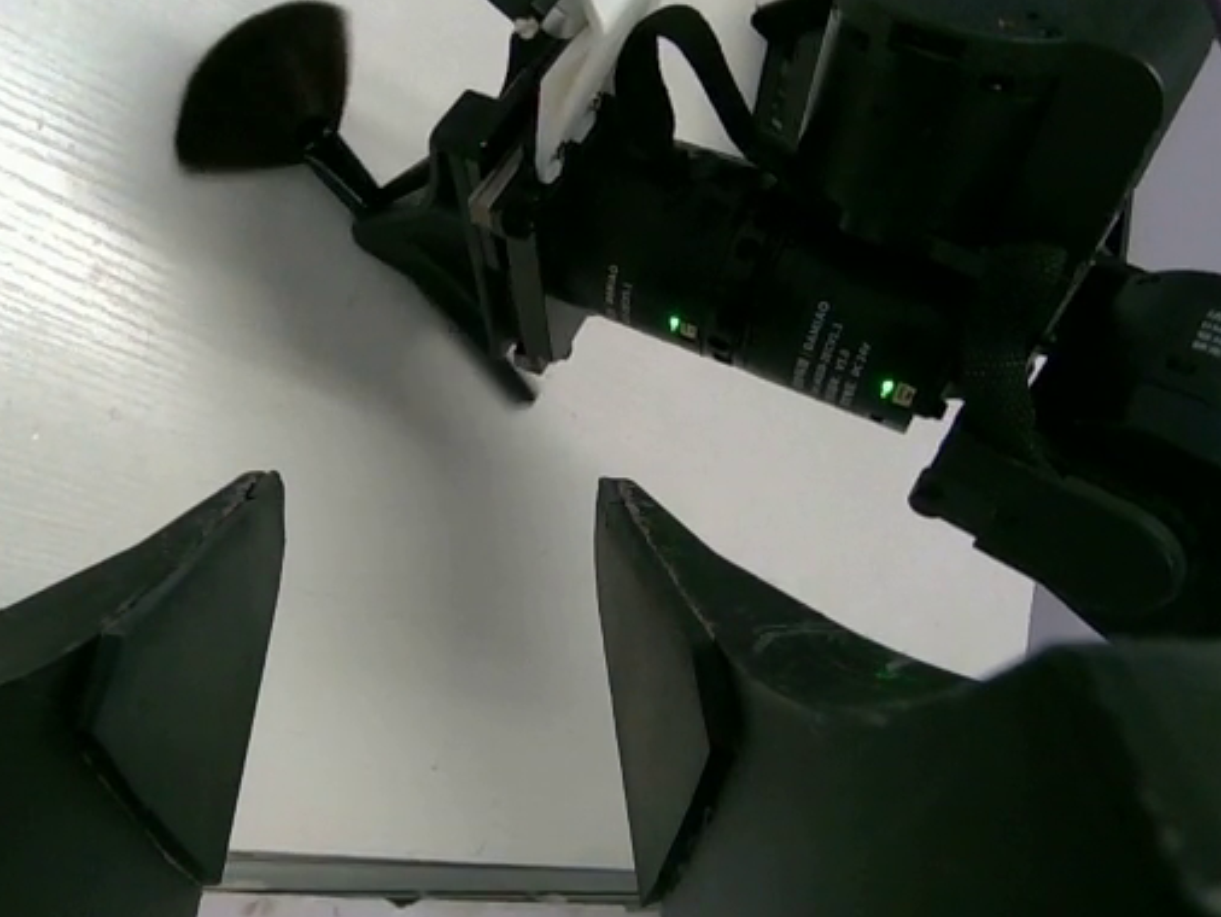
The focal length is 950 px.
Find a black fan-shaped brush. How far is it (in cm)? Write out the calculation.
Position in the image: (264, 97)
Endpoints: (276, 168), (319, 4)
Size in pixels = sqrt((319 - 276)^2 + (168 - 4)^2) = 170 px
Real size: about 6.5 cm
Depth = focal length * real size / size in pixels = 950 * 6.5 / 170 = 36.3 cm
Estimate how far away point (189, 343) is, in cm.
32.2
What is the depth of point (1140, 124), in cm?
17.7
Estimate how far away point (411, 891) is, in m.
0.372
